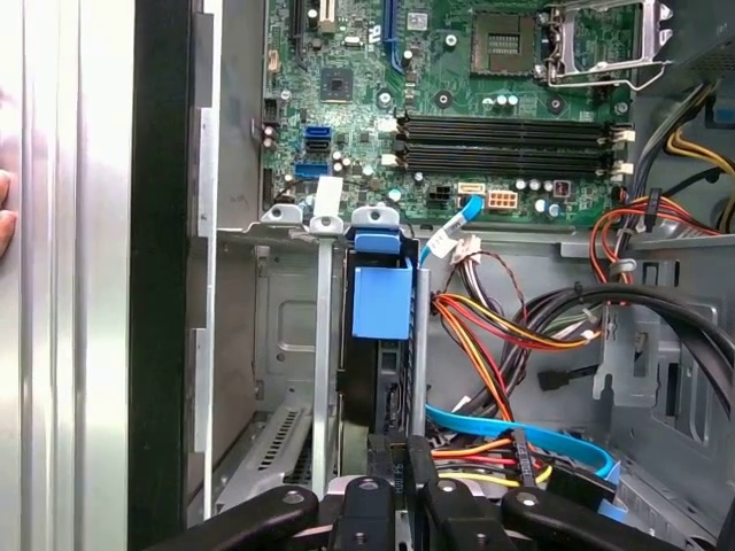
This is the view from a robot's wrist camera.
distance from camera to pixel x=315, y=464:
17.2 centimeters.
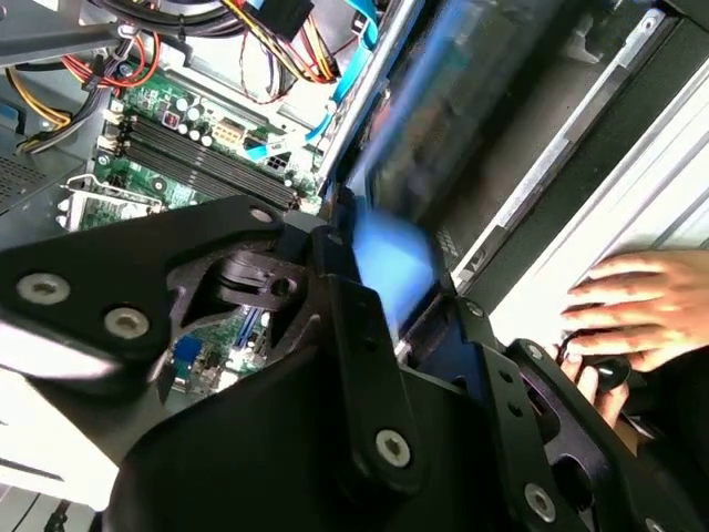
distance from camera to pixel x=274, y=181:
33.7 centimeters.
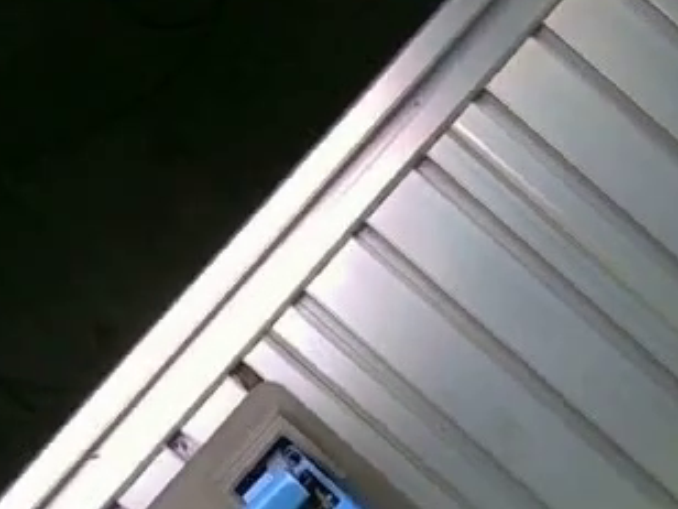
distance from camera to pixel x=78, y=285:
117.7 centimeters.
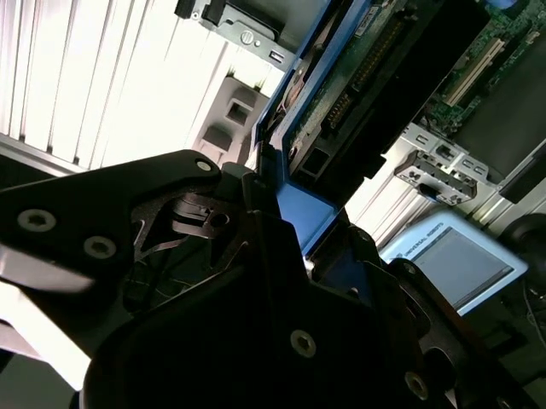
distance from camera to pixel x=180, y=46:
42.4 centimeters.
